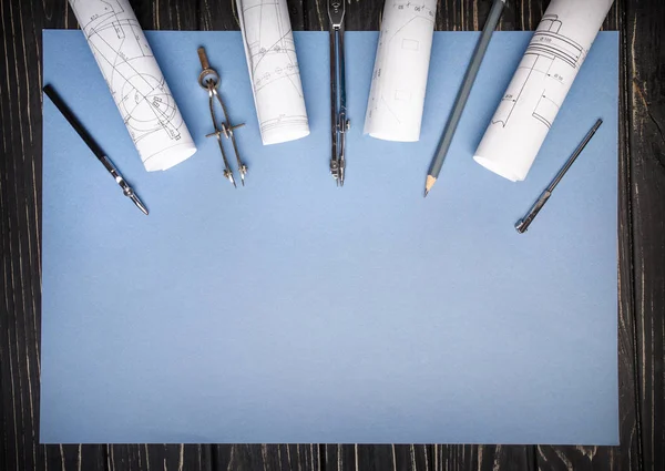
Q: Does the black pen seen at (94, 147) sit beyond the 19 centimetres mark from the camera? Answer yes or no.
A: yes
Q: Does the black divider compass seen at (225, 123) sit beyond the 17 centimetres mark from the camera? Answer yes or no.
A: yes
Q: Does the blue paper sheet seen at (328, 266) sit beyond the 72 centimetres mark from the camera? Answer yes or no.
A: no
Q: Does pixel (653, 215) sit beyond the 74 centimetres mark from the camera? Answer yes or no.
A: no
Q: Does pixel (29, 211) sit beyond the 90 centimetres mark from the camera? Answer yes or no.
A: no
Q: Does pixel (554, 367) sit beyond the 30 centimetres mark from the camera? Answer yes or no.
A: yes
